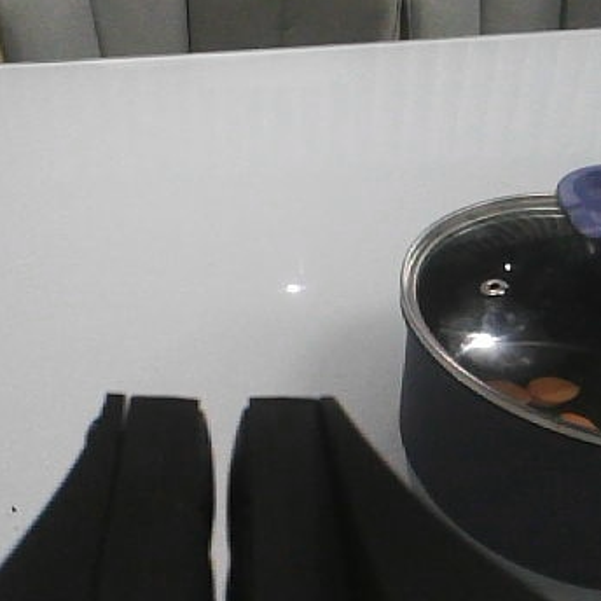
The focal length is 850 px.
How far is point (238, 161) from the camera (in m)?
0.671
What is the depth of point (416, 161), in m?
0.661
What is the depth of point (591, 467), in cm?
29.9
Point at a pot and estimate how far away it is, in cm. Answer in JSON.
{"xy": [561, 420], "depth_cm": 29.6}
